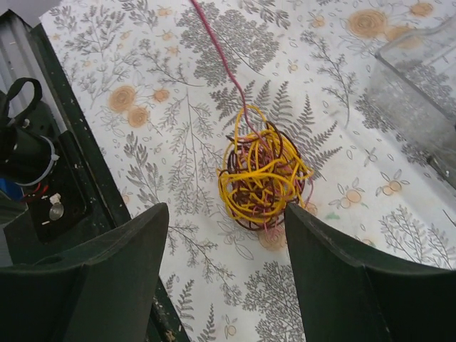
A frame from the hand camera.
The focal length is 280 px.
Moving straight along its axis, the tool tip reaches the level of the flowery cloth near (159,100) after 21.0 centimetres.
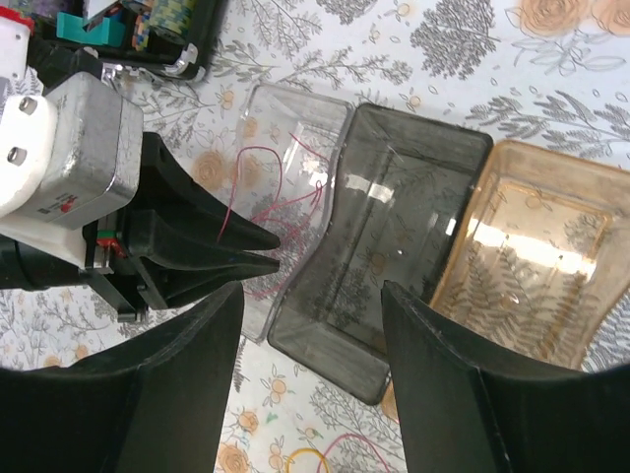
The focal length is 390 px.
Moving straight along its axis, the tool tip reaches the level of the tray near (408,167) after 13.9 centimetres.
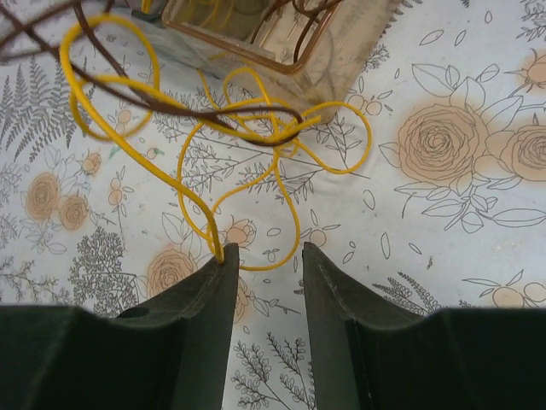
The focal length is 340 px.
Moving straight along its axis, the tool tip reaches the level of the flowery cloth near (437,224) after 1.6 centimetres.
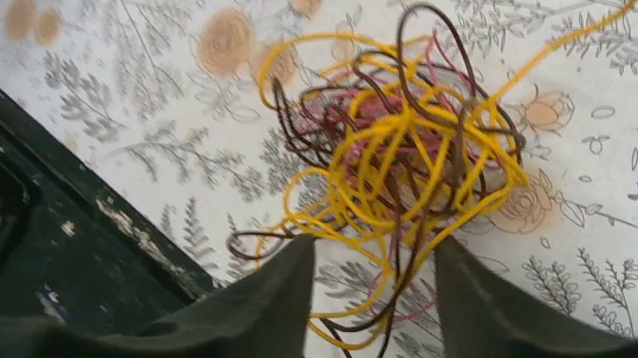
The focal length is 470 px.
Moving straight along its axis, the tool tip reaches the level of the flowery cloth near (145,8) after 19.9 centimetres.
